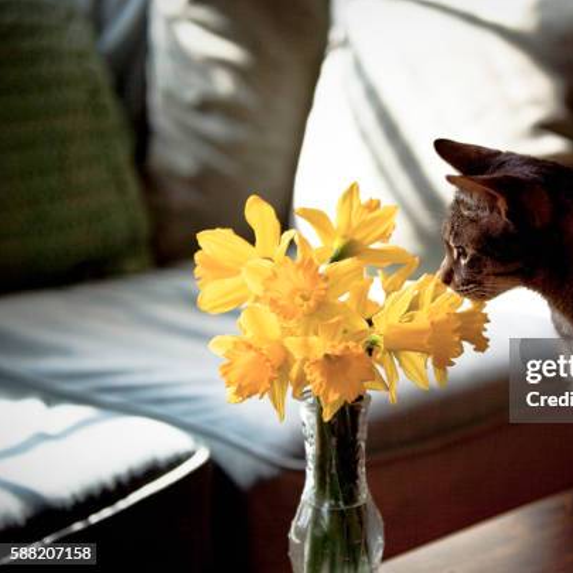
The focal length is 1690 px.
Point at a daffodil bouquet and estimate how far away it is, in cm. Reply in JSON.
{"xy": [327, 306], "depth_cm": 107.8}
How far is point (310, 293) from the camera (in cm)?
106.7
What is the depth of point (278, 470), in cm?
147.8
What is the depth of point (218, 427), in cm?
152.6
